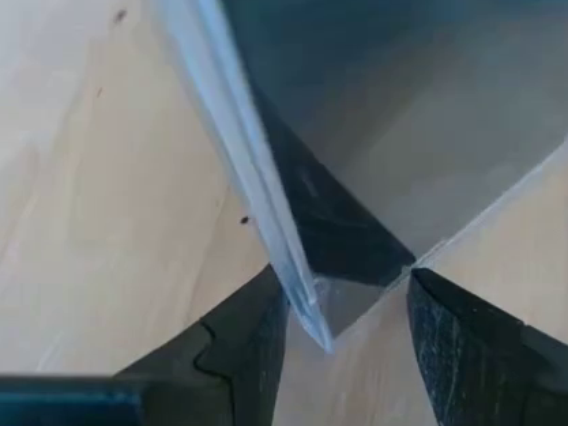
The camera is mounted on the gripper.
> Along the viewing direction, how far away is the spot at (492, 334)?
around 2.8 inches
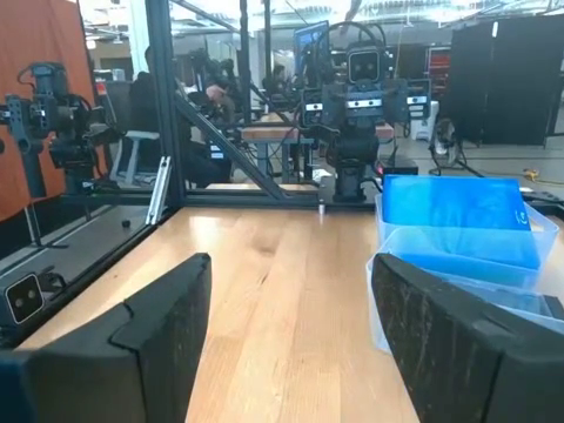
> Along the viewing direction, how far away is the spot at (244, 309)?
around 16.9 inches
